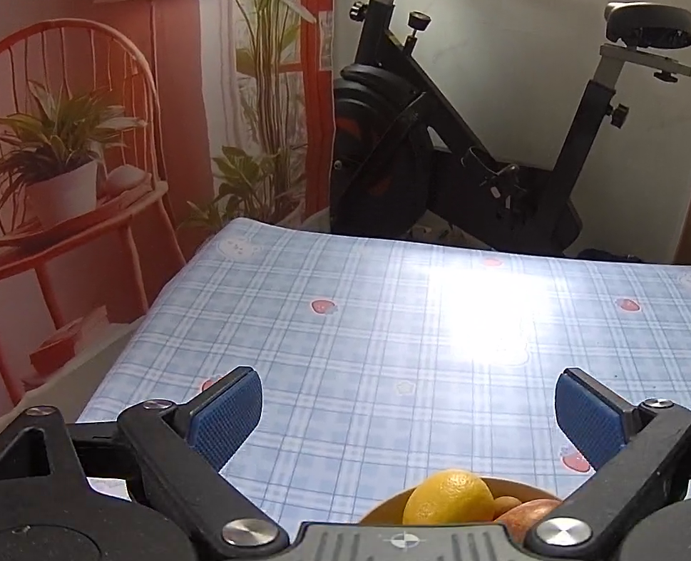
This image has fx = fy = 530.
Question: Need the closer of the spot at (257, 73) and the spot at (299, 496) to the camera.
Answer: Going with the spot at (299, 496).

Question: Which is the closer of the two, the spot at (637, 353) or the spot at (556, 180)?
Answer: The spot at (637, 353) is in front.

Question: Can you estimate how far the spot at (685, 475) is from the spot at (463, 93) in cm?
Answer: About 151.8 cm, straight-line.

